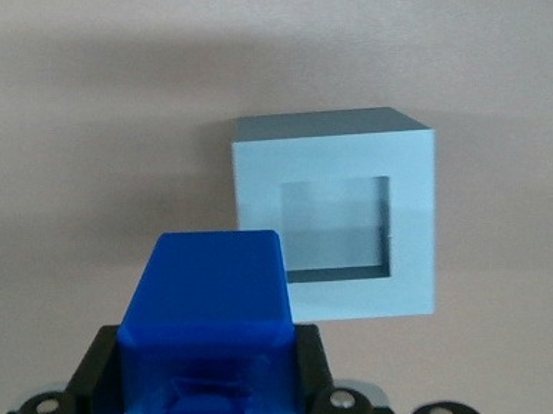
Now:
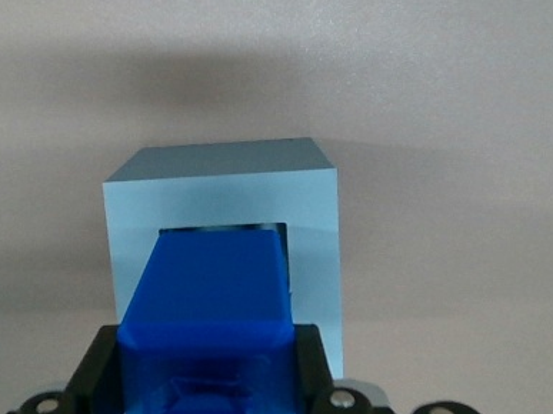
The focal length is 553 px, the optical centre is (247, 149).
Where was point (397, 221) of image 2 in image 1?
[465, 183]
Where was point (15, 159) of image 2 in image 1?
[123, 129]
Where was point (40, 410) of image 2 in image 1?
on the gripper
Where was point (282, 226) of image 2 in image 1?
[383, 179]
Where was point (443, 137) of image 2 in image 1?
[508, 107]
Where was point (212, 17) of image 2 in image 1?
[301, 0]
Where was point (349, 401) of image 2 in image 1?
on the gripper
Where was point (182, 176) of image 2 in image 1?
[298, 139]
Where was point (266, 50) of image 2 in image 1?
[350, 29]
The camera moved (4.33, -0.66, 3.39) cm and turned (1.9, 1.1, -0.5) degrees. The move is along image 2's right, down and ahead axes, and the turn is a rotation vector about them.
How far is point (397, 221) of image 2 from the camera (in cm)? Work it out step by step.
In image 1: (465, 183)
Lens distortion: small
Without the rotation = (465, 183) rotated by (-1.9, -1.1, 0.5) degrees = (453, 203)
Disparity in x = 453 - 397 = 56 px
Pixels from centre = 453 - 247 = 206 px
Depth = (focal length * move right - pixels from centre * move ahead) / disparity = (553 * 4.33 - 206 * 3.39) / 56 = (2394.49 - 698.34) / 56 = 1696.15 / 56 = 30.3 cm
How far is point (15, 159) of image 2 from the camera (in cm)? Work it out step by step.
In image 1: (123, 129)
Lens distortion: small
Without the rotation = (123, 129) rotated by (-1.9, -1.1, 0.5) degrees = (112, 146)
Disparity in x = 112 - 15 = 97 px
Pixels from centre = 112 - 247 = -135 px
Depth = (focal length * move right - pixels from centre * move ahead) / disparity = (553 * 4.33 - (-135) * 3.39) / 97 = (2394.49 - (-457.65)) / 97 = 2852.14 / 97 = 29.4 cm
